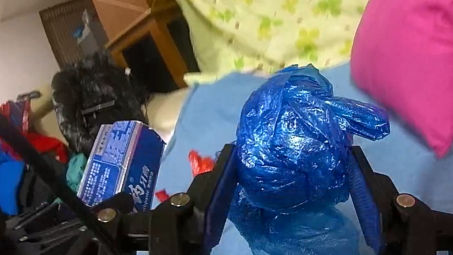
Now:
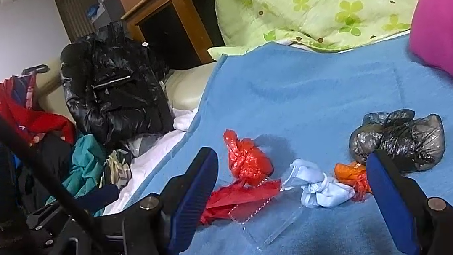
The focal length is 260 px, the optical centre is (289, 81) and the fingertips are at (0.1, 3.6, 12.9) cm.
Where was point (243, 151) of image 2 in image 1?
[202, 167]
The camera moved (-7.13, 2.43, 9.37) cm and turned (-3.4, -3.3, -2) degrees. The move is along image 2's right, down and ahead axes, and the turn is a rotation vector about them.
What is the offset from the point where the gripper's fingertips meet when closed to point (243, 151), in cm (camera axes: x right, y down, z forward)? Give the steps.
Same point in image 1: (202, 167)
Lens distortion: too large to triangulate
Depth: about 37.8 cm
Right of the camera: about -6.9 cm
Down from the camera: about 10.4 cm
Offset = (right, down, depth) - fingertips = (-6.9, 10.4, 37.8) - (0.1, 3.6, 12.9) = (-7.0, 6.8, 24.9) cm
Between the fingers? no
